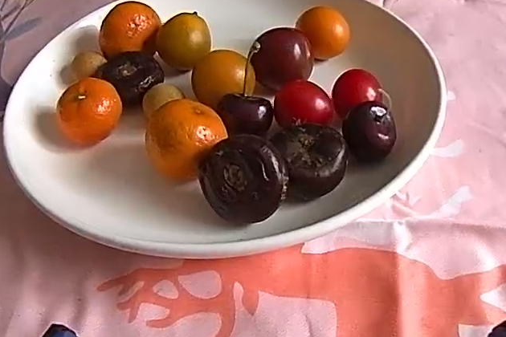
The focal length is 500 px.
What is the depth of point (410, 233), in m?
0.23
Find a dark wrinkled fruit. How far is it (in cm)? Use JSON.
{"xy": [242, 176], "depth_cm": 21.6}
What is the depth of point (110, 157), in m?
0.26
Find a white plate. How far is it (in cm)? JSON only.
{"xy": [104, 191], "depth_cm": 24.5}
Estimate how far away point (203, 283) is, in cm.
21.9
